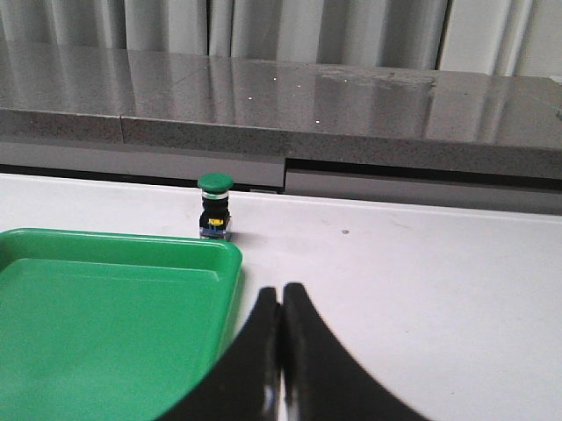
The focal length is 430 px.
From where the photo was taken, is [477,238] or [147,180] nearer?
[477,238]

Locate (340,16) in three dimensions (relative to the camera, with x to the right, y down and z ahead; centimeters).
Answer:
(14.4, -47.9, 111.9)

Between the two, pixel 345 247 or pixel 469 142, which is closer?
pixel 345 247

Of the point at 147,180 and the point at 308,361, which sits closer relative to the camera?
the point at 308,361

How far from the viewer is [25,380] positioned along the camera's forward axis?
316 millimetres

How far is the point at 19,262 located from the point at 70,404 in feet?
0.67

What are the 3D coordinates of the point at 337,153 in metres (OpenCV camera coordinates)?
(0.071, -0.063, 0.569)

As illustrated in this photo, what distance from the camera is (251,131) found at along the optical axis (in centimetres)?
56.9

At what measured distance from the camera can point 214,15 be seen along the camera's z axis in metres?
1.10

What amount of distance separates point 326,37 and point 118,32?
1.785 ft

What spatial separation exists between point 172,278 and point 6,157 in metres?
0.39

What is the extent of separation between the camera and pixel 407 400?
0.31 m

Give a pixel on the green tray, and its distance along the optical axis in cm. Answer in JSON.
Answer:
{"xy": [105, 324], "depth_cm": 36.8}

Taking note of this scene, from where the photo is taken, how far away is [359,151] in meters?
0.56

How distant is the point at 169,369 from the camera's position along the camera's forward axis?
1.080 ft

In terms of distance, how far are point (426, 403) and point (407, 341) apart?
0.196 ft

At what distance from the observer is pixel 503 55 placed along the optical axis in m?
1.06

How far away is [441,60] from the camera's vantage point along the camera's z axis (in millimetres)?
1101
